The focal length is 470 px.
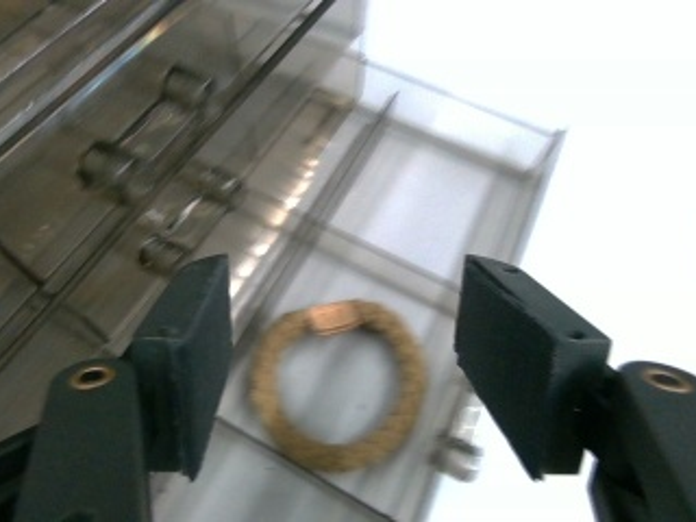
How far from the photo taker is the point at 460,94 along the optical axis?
23.1 centimetres

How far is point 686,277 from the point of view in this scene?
0.638 feet

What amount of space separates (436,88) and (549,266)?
3.99 inches

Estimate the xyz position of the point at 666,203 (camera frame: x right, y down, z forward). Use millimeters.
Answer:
(134, -24, 211)

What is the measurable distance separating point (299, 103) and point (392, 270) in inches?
2.79

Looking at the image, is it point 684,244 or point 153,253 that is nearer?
point 153,253

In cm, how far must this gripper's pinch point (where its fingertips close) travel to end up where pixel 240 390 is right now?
6.6

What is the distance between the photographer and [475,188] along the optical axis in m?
0.206

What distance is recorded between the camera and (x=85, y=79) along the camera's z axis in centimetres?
7.8

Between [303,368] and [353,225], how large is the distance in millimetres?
62

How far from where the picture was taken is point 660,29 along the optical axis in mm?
264

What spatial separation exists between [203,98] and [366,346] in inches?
4.07

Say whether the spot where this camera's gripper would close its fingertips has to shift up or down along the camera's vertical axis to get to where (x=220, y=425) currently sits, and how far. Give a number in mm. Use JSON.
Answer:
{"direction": "down", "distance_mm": 46}

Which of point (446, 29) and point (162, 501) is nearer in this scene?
point (162, 501)

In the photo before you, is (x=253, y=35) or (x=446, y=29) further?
(x=446, y=29)

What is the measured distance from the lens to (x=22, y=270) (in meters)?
0.084

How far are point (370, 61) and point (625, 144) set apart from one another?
123 mm

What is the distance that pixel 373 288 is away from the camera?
0.180 metres

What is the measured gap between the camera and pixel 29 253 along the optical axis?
8.3 centimetres

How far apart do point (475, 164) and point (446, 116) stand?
29 millimetres

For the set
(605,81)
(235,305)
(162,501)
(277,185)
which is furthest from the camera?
(605,81)

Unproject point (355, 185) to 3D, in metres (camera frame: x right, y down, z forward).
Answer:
(0.003, -0.032, 0.201)

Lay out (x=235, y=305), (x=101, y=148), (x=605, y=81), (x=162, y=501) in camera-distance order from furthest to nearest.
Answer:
(x=605, y=81)
(x=235, y=305)
(x=162, y=501)
(x=101, y=148)

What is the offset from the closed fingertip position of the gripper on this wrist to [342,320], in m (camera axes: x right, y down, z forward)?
(-0.001, 0.013, 0.048)

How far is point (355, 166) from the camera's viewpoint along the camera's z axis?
206mm

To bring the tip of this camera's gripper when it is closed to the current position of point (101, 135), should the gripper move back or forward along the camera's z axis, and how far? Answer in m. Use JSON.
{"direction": "back", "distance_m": 0.027}

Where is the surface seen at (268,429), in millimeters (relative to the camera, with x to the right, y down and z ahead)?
(-25, 52, 144)
